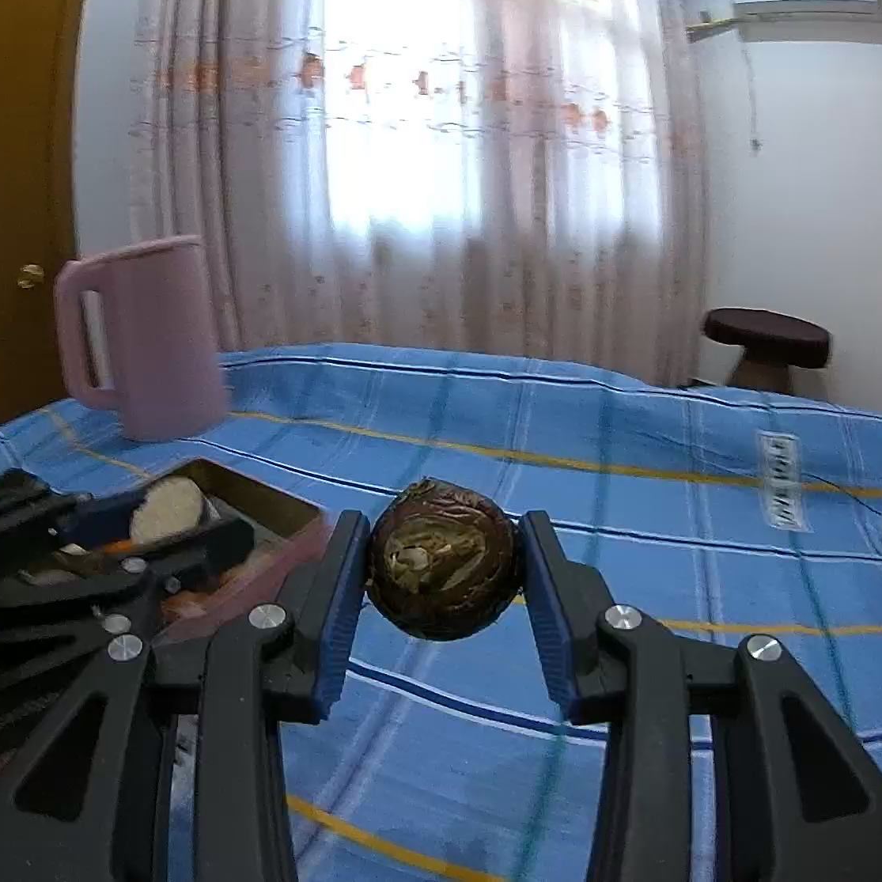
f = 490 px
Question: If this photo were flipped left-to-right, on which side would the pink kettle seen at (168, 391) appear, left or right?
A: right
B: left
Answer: A: right

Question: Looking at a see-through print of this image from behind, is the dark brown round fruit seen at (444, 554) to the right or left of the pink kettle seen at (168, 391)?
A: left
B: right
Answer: A: left

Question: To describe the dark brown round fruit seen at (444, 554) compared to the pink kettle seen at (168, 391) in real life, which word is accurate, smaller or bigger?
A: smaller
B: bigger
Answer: A: smaller

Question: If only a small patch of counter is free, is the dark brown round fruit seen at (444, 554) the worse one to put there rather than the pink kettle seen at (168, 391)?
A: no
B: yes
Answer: A: no

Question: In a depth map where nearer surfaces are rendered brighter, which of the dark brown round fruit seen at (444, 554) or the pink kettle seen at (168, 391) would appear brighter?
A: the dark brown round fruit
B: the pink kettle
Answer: A: the dark brown round fruit

